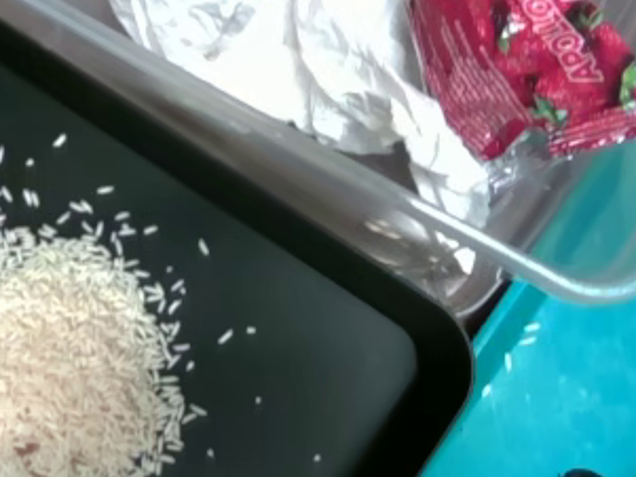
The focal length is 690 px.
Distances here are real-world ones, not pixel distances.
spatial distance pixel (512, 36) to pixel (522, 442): 15 cm
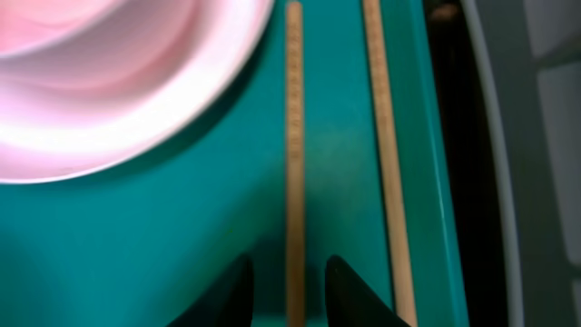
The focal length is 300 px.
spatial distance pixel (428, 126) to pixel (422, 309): 7 cm
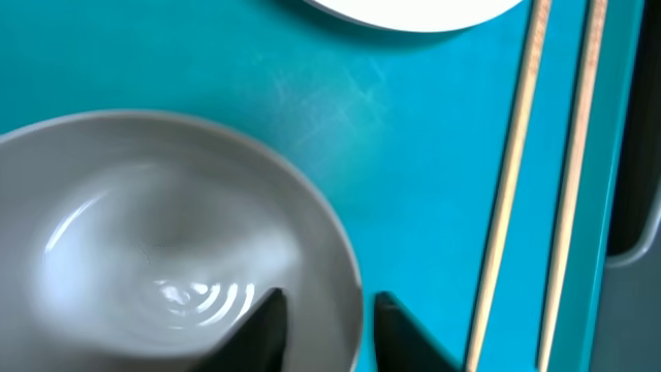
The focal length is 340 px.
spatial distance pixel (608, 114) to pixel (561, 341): 13 cm
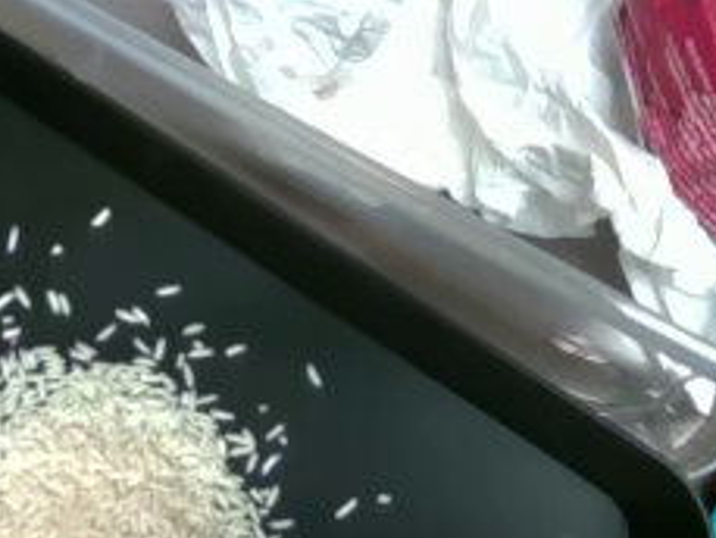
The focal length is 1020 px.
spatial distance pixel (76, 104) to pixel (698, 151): 16 cm
